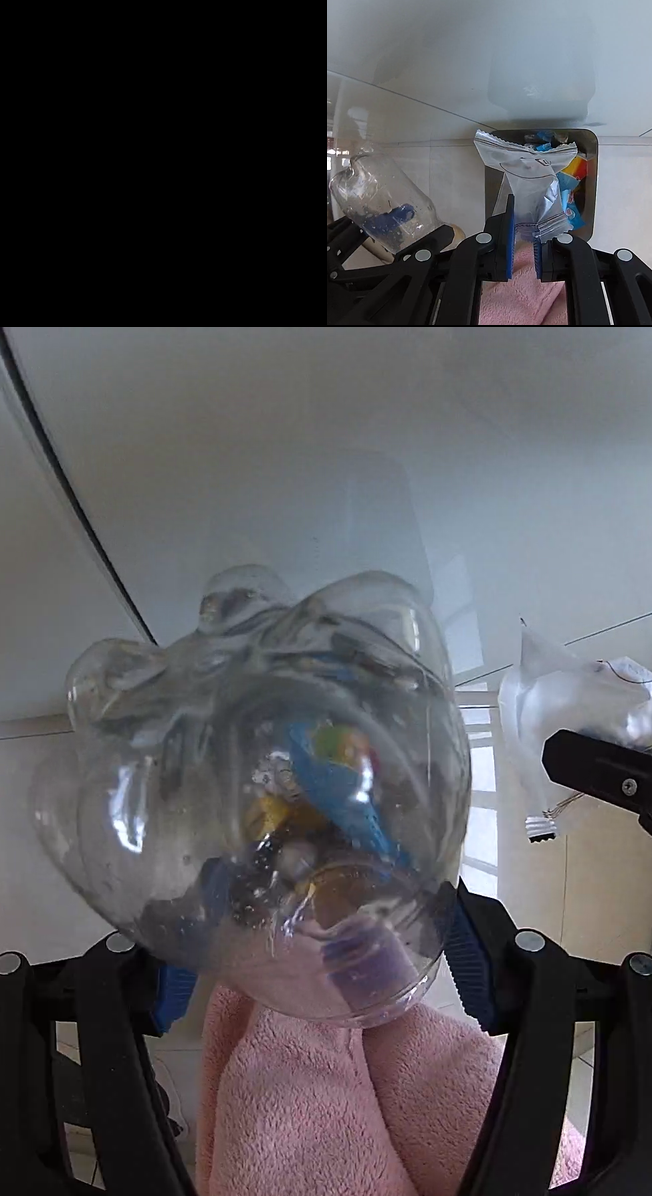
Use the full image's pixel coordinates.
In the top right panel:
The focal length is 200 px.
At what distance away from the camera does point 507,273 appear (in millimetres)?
66

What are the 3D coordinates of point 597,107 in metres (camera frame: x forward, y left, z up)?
(0.226, -0.143, 0.075)

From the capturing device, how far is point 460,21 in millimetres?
90

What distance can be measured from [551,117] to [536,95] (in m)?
0.108

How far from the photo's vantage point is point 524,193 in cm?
11.0

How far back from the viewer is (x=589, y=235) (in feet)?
0.903

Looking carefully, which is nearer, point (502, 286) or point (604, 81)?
point (604, 81)

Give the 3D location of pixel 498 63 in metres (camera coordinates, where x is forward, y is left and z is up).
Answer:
(0.143, -0.005, 0.078)

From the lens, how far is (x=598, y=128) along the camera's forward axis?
36.9 centimetres

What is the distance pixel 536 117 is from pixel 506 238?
0.892ft

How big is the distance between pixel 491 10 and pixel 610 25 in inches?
2.64

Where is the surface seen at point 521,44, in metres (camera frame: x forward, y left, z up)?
(0.111, -0.019, 0.078)

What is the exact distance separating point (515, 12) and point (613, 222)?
0.655 meters

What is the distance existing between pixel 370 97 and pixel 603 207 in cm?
66.4

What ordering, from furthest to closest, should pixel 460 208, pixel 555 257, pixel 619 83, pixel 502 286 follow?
pixel 460 208 → pixel 502 286 → pixel 619 83 → pixel 555 257

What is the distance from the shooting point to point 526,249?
56.4 cm

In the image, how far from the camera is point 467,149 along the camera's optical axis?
78.9 cm

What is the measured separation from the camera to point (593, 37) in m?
0.090

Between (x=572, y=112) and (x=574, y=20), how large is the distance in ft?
0.683

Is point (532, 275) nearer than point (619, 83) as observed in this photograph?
No

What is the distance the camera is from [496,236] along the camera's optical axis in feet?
0.269

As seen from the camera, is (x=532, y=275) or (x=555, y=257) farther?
(x=532, y=275)

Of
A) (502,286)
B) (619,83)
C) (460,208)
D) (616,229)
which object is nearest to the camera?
(619,83)
